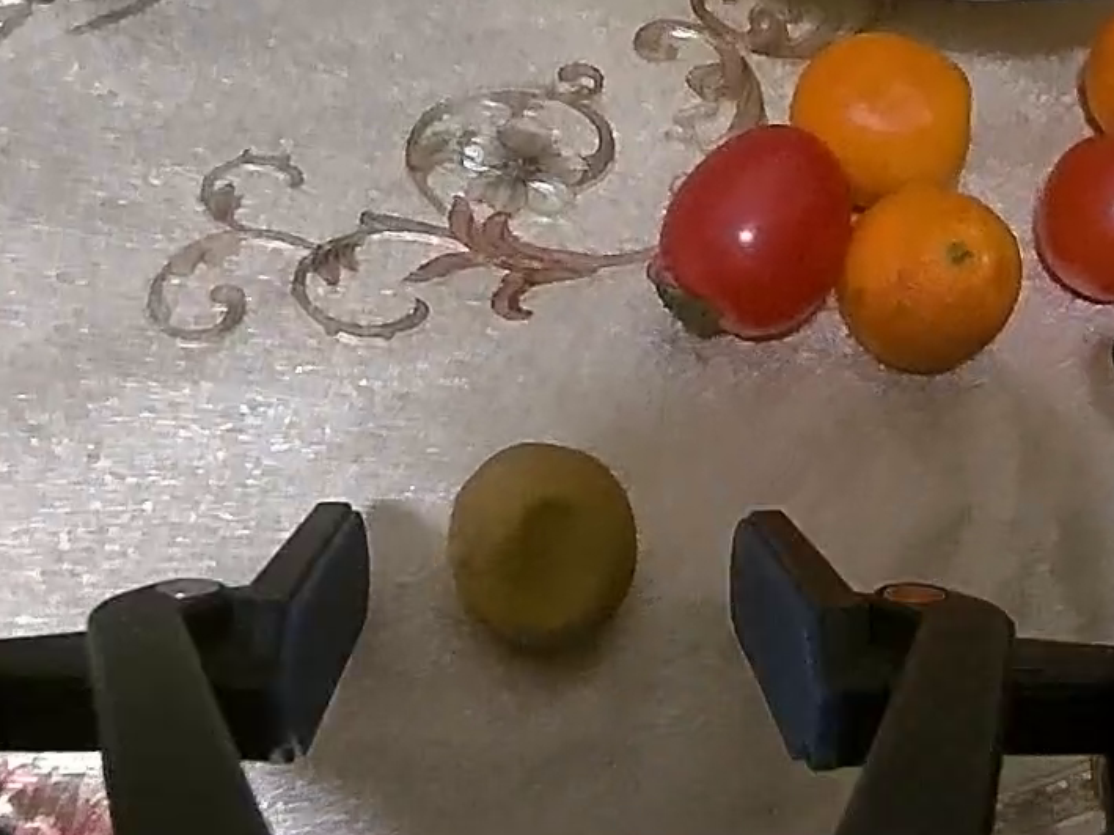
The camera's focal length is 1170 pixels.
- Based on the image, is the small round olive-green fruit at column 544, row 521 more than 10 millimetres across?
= yep
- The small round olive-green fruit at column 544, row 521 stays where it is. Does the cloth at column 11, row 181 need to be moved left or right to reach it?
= right
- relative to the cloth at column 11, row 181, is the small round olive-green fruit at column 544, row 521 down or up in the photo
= down
